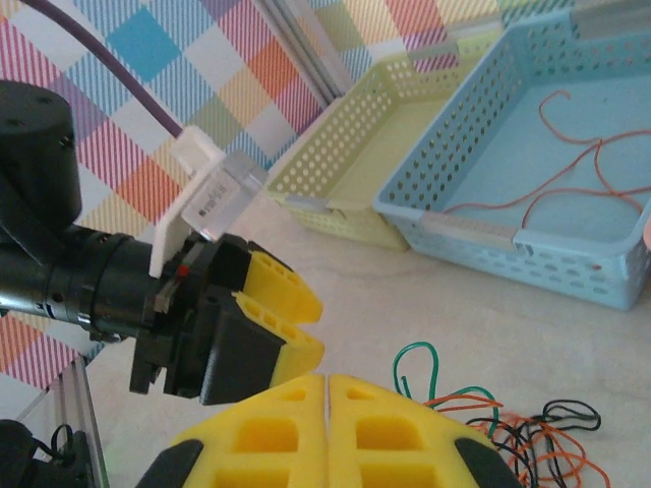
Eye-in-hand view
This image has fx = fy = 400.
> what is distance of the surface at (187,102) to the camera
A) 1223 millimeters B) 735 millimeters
B)
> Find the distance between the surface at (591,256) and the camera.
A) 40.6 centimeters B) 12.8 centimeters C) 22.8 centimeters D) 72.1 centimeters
C)
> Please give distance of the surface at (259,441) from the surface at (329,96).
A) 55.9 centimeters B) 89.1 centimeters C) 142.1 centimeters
B)
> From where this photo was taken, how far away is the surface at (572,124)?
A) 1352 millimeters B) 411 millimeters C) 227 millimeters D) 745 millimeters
B)
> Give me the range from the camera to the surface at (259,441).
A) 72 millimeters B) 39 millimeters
A)
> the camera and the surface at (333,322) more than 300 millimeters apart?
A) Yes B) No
A)
